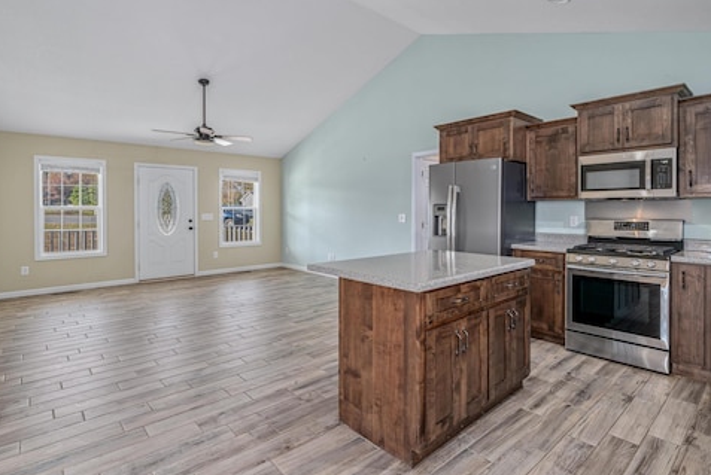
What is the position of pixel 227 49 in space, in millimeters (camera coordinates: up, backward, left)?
(2210, -4815, 1485)

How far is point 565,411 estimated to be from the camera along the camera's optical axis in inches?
102

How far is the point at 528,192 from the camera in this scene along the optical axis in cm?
412

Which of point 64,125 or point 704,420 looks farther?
point 64,125

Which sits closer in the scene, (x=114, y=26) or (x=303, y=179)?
(x=114, y=26)

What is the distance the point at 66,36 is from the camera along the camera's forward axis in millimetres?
4300

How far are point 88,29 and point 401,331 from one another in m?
4.43

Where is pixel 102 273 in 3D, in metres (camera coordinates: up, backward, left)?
(-0.54, -7.00, 4.02)

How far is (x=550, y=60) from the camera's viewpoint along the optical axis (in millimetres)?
4157

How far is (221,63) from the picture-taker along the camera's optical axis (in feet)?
16.6

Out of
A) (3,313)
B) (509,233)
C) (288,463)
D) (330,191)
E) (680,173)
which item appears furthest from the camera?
(330,191)

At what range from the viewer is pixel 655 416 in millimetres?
2502

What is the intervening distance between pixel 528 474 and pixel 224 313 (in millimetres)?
3964

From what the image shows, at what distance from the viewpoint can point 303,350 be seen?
3.82m

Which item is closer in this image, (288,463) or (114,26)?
(288,463)

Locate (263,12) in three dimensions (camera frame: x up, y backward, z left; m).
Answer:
(2.40, -4.32, 0.97)

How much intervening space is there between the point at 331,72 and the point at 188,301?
374cm

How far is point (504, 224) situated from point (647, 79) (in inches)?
73.0

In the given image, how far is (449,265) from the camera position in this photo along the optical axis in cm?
249

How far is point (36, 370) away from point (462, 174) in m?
4.05

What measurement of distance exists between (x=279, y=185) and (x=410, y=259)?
6461mm

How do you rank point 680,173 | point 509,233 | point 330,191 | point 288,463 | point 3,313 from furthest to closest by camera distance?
point 330,191
point 3,313
point 509,233
point 680,173
point 288,463

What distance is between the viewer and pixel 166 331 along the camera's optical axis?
178 inches
